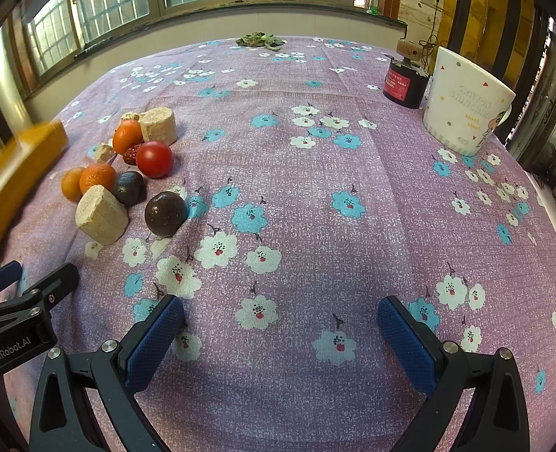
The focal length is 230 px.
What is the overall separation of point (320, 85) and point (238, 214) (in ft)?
0.744

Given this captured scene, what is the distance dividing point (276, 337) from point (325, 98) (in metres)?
0.248

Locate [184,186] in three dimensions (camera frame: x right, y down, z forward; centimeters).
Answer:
(-6.8, -2.9, 15.6)

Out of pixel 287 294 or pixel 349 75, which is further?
pixel 349 75

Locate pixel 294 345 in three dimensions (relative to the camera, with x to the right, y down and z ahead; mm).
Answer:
(8, 57, 99)

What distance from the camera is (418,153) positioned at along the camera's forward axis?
18.2 cm

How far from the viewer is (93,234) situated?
0.117 meters

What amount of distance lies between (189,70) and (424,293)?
452mm

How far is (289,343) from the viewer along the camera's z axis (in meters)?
0.100

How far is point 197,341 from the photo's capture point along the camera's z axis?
0.099 meters

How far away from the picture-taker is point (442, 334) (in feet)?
0.315

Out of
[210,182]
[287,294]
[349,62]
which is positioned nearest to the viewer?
[287,294]

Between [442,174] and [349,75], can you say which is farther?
[349,75]

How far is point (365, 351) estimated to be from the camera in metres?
0.095

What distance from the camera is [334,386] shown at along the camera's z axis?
8.6 cm

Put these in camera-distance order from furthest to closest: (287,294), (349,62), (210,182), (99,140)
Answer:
(349,62)
(99,140)
(210,182)
(287,294)

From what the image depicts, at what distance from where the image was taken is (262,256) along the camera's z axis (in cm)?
12.6

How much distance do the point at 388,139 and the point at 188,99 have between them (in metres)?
0.232

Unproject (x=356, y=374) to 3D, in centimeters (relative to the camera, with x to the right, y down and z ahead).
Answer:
(3.8, 7.1, 8.8)

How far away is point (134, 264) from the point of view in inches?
4.82

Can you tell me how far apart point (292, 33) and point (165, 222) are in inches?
49.80

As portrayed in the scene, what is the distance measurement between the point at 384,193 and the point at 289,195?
6.9 centimetres
